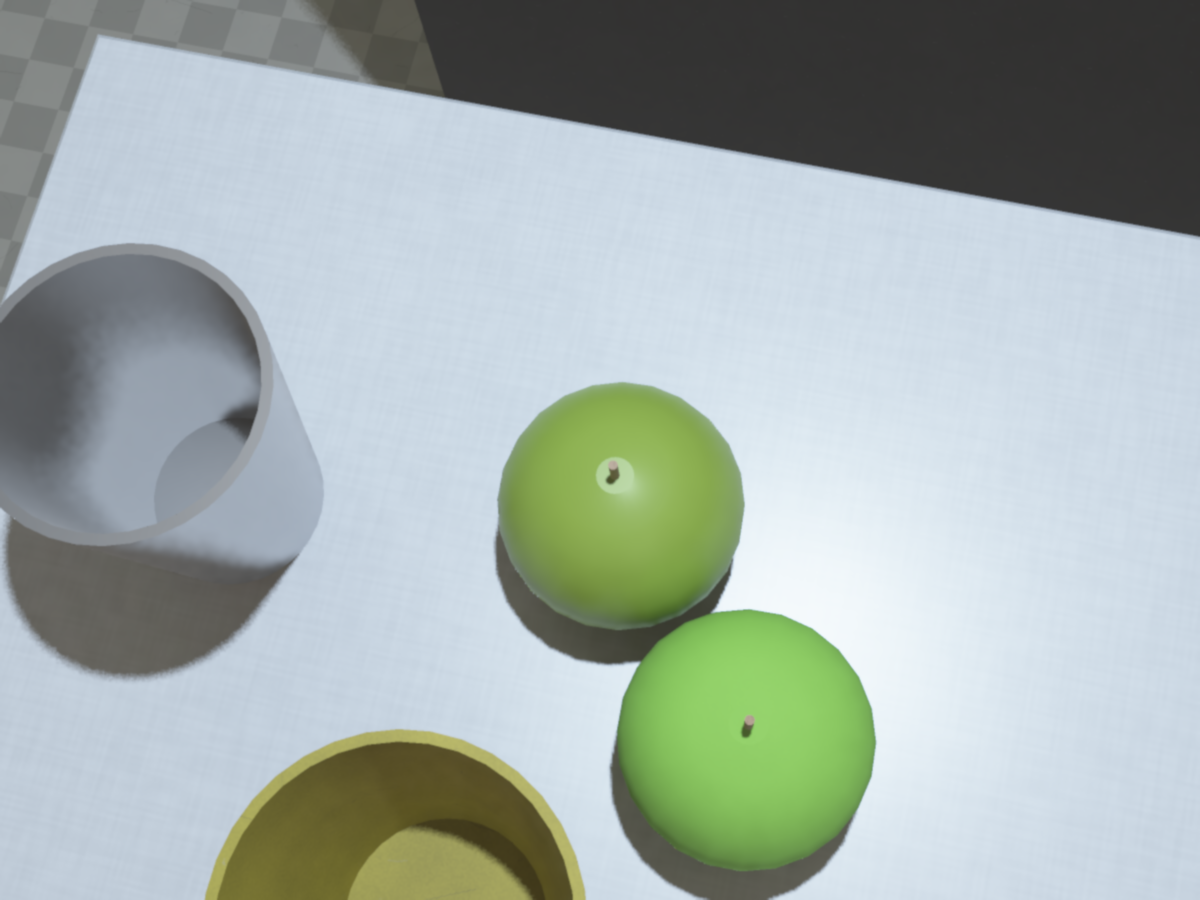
How far is the cup at column 152, row 417 from where the picture was taken in inches?
Answer:
18.5
Estimate how far from the lens the spot at column 751, row 374 is. (in inches)
Answer:
19.2
Tell me the distance from the camera to the spot at column 807, row 500. (in inches)
Answer:
18.7
What distance separates the cup at column 152, row 417 from the spot at column 153, row 121 in inches?
Answer:
4.5
Straight-line distance, the spot at column 280, row 563 to the spot at column 560, row 746 in inches?
Answer:
4.0
